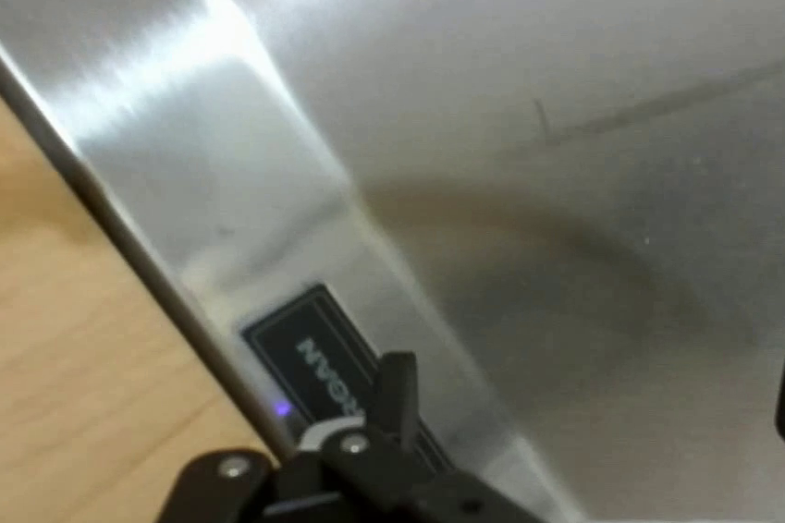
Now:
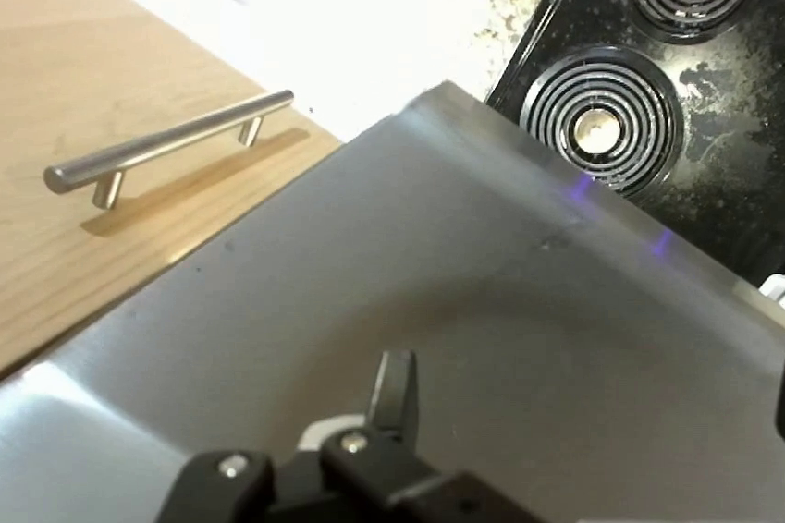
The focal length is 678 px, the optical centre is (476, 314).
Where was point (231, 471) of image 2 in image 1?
on the gripper
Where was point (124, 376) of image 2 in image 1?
[287, 11]
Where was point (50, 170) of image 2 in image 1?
out of view
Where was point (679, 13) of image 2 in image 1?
out of view
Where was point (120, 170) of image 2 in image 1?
out of view
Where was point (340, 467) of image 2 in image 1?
on the gripper
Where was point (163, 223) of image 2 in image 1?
out of view
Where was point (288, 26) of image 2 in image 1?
out of view
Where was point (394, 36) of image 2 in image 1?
out of view
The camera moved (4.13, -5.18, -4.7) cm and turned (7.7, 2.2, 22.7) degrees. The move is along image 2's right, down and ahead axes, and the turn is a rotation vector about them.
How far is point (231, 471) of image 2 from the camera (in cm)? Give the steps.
In image 1: it moves with the camera, so can't triangulate
Depth ≈ 10.5 cm
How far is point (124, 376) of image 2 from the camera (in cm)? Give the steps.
In image 1: (287, 11)
Lens distortion: small
Without the rotation = (287, 11) rotated by (-7.7, -2.2, -22.7) degrees = (185, 206)
Shift in y = 206 - 376 = -170 px
Pixels from centre = 206 - 314 = -108 px
Depth = (focal length * move down - pixels from centre * move ahead) / shift = (678 * (-5.18) - (-108) * (-4.7)) / (-170) = (-3512.04 - 507.6) / (-170) = -4019.64 / (-170) = 23.6 cm
